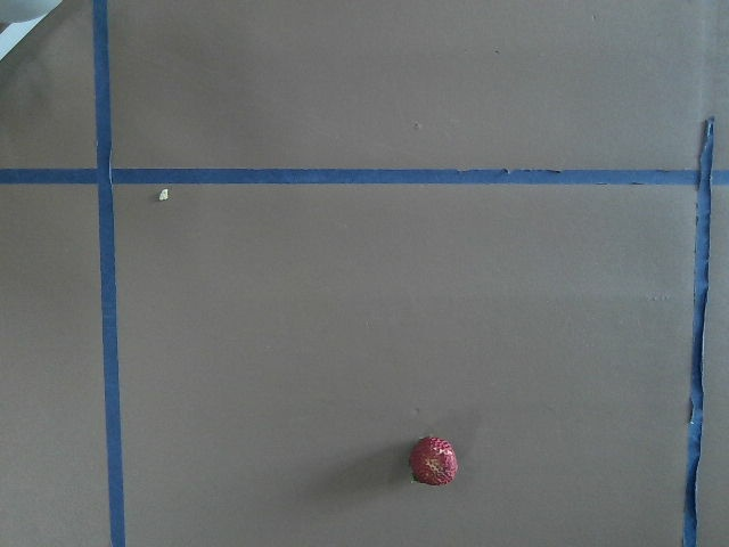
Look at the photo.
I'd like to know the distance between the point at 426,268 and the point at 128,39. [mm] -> Close to 244 mm.
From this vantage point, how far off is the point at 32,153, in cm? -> Roughly 34.4 cm from the viewpoint.
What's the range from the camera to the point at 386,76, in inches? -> The depth is 13.6 in.
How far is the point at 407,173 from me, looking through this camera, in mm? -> The point at 407,173 sits about 350 mm away.
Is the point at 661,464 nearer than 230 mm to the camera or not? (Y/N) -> N
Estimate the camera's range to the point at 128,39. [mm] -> Looks like 341 mm.
